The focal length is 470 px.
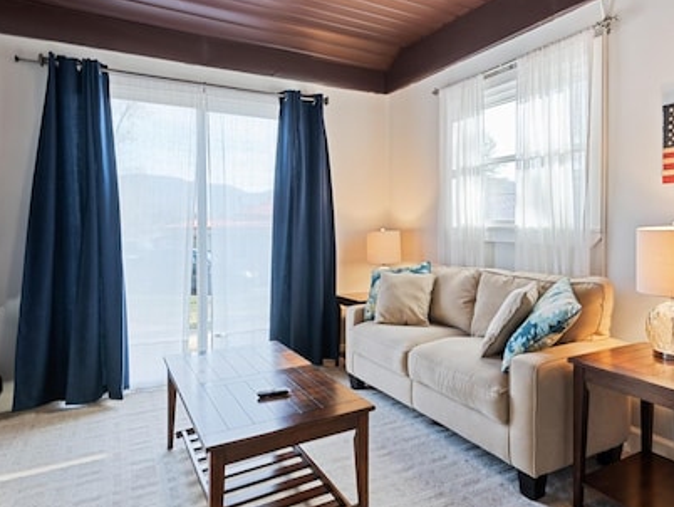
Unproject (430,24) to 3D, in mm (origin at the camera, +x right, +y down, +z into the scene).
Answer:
(735, -1793, 3523)

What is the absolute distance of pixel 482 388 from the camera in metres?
2.23

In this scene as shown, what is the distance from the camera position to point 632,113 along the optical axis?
2365 millimetres

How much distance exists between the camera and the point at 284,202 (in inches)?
155

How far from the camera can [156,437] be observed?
2830mm

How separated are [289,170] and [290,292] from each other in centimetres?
102

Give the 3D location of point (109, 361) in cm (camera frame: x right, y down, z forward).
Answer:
(-153, 72, 336)

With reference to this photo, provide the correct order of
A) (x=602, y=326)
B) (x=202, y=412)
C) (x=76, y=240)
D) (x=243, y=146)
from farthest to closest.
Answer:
(x=243, y=146) > (x=76, y=240) > (x=602, y=326) > (x=202, y=412)

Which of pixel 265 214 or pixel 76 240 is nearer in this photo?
pixel 76 240

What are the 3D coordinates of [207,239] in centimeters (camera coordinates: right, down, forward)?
(-100, -12, 375)

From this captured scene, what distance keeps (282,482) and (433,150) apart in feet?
9.19

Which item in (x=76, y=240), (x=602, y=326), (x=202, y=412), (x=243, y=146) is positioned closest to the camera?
(x=202, y=412)

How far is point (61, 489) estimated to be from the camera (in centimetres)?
232

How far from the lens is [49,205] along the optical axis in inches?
124

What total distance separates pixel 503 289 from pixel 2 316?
3.24 meters

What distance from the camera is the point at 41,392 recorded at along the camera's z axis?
322 cm

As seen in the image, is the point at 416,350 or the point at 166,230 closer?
the point at 416,350

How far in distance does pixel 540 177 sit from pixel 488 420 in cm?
152

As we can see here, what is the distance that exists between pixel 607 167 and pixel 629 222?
0.33 m

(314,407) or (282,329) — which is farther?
(282,329)

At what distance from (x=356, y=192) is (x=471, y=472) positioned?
2.66 m

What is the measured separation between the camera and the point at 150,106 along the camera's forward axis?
139 inches

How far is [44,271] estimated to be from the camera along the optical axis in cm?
318
